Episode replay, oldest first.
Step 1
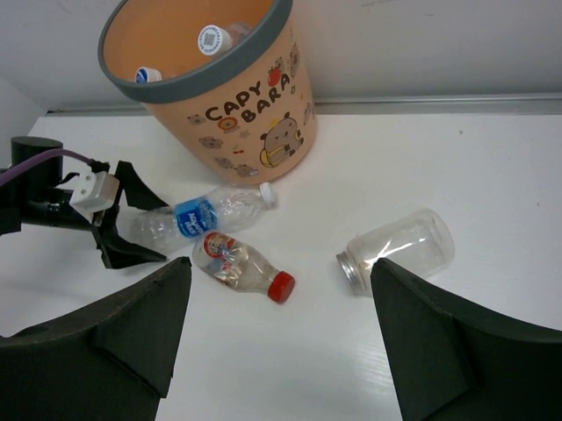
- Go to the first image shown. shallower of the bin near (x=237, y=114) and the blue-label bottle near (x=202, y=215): bin
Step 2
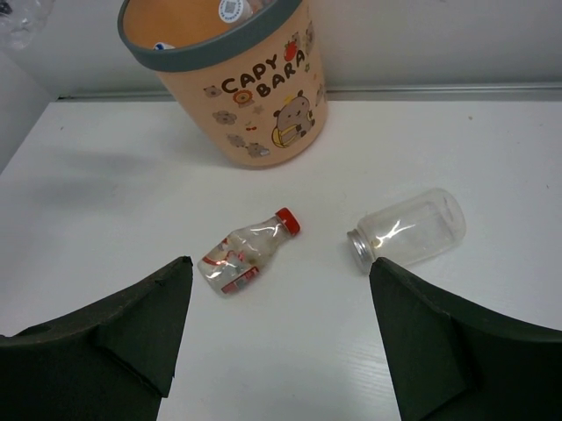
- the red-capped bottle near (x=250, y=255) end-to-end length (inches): 5.7
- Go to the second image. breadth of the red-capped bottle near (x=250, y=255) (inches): 2.6
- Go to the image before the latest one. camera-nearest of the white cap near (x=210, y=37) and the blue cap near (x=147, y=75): white cap
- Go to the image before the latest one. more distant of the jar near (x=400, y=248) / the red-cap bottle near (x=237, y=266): red-cap bottle
